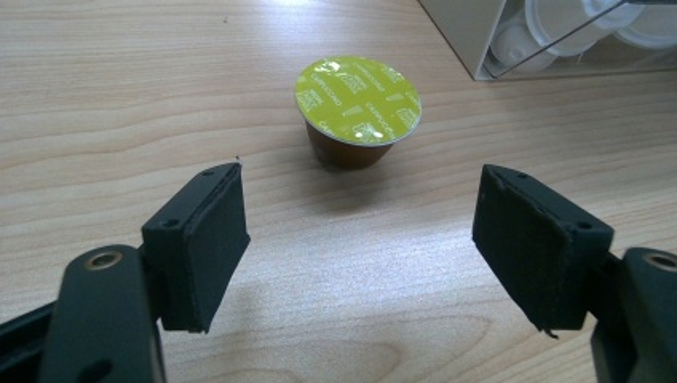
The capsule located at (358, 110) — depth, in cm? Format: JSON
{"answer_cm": 14.0}
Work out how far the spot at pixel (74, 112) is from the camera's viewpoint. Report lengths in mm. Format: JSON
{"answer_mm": 164}
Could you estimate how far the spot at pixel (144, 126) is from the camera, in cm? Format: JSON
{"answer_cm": 16.5}
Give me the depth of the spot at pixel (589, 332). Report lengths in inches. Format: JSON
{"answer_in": 5.5}
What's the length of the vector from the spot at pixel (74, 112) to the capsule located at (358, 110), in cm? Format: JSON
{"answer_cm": 13.6}
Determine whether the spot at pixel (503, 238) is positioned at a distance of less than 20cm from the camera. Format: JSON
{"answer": true}
